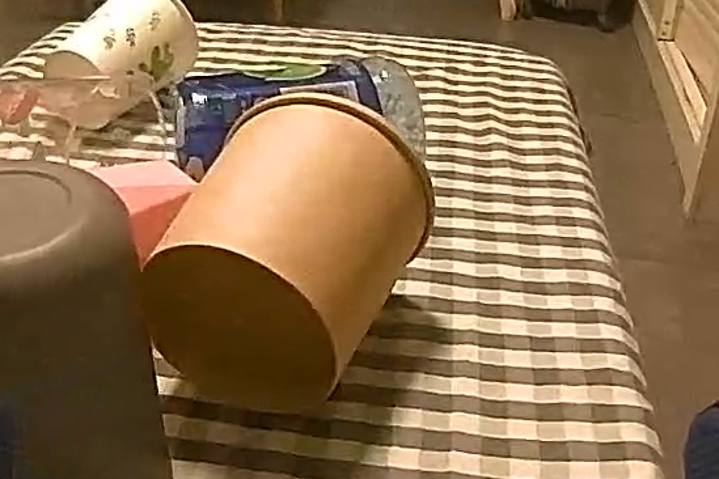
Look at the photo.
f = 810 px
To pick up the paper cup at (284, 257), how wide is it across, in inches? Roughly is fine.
That'd be about 3 inches.
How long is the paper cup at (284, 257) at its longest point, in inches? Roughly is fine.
around 5 inches
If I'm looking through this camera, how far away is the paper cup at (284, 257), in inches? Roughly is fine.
9 inches from the camera.
